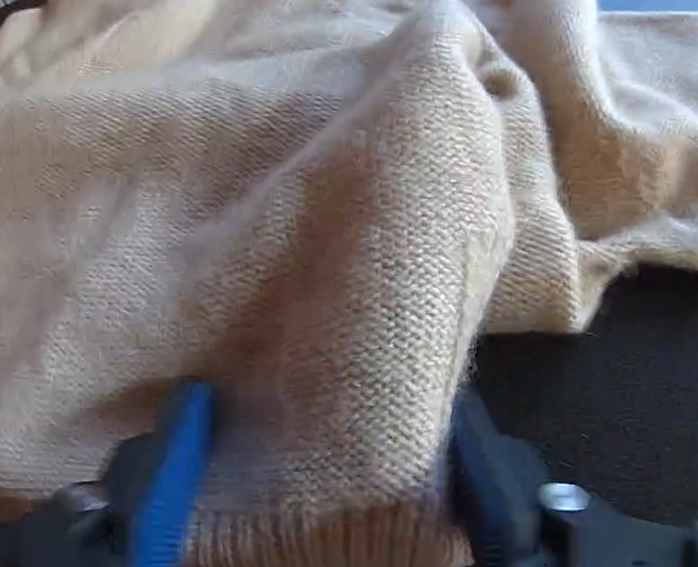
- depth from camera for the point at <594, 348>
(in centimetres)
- 13.9 centimetres
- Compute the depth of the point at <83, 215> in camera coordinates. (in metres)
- 0.156 metres
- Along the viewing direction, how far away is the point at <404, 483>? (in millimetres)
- 93 millimetres
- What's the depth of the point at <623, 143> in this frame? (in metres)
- 0.138 metres
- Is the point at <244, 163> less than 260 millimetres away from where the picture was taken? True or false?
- True
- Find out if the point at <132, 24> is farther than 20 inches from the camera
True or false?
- False
